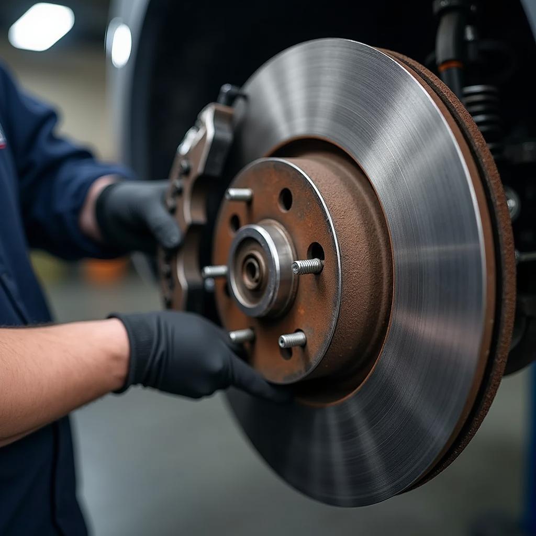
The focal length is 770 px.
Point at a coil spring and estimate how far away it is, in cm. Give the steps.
Location: (486, 115)
Edge pixels: (476, 85), (500, 158)
Size in the image = √((500 - 476)² + (158 - 85)²) = 77 px
True size ≈ 5.9 cm
Depth = focal length · true size / size in the image = 770 · 5.9 / 77 = 59.0 cm
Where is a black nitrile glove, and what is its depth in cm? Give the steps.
Location: (187, 357)
Edge pixels: (112, 315), (289, 394)
Size in the image = √((289 - 112)² + (394 - 315)²) = 194 px
True size ≈ 15.2 cm
Depth = focal length · true size / size in the image = 770 · 15.2 / 194 = 60.3 cm
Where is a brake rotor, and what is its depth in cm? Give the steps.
Location: (374, 274)
Edge pixels: (348, 42), (380, 499)
Size in the image = √((380 - 348)² + (499 - 42)²) = 458 px
True size ≈ 30.4 cm
Depth = focal length · true size / size in the image = 770 · 30.4 / 458 = 51.1 cm
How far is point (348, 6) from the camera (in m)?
0.77
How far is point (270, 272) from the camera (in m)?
0.54
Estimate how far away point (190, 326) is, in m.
0.62
